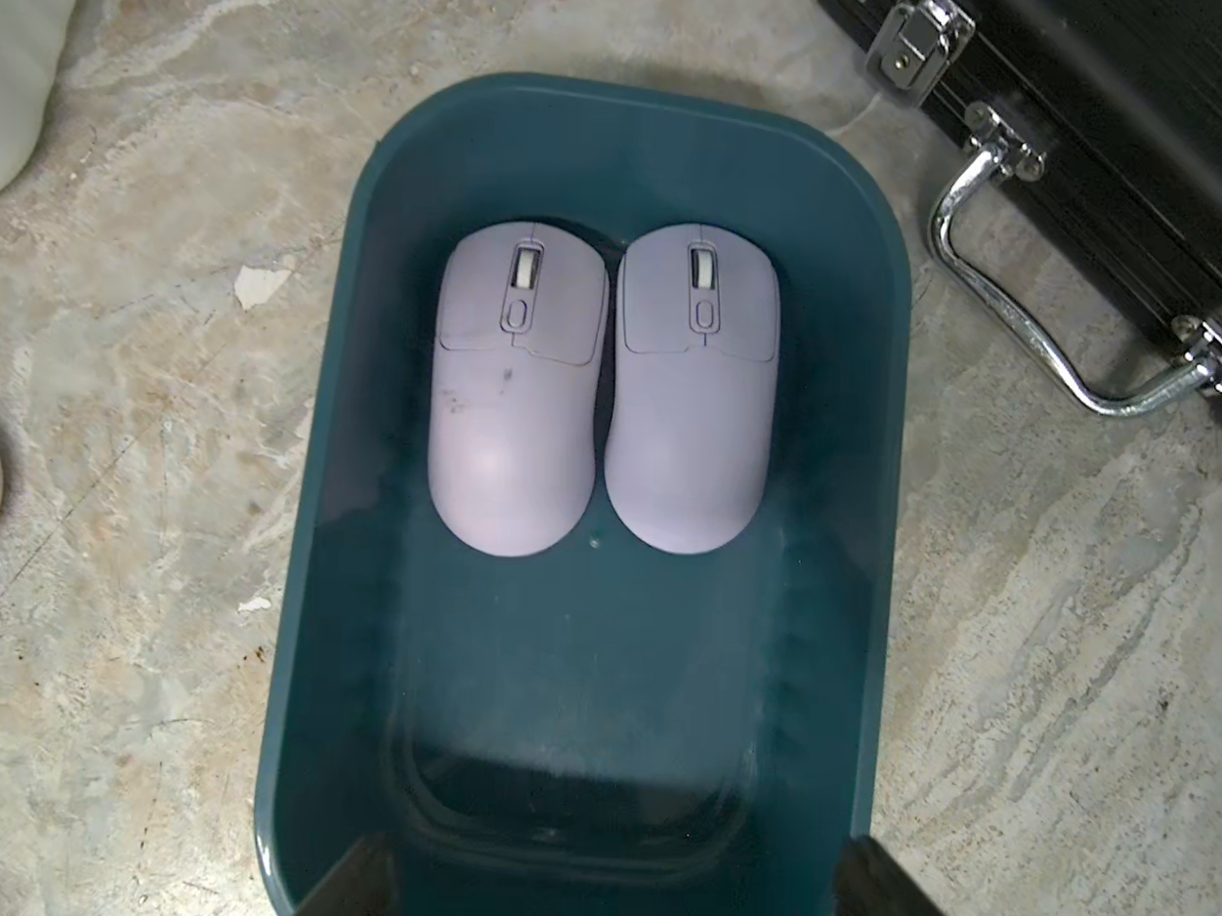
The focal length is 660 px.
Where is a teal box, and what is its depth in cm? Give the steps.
Location: (886, 532)
Edges: (297, 516), (890, 605)
Apparent size = √((890 - 297)² + (605 - 516)²) = 600 px
Real size ≈ 16.8 cm
Distance from the camera = focal length · real size / apparent size = 660 · 16.8 / 600 = 18.5 cm
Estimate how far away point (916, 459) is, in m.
0.260
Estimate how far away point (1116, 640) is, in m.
0.257
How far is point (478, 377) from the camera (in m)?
0.211
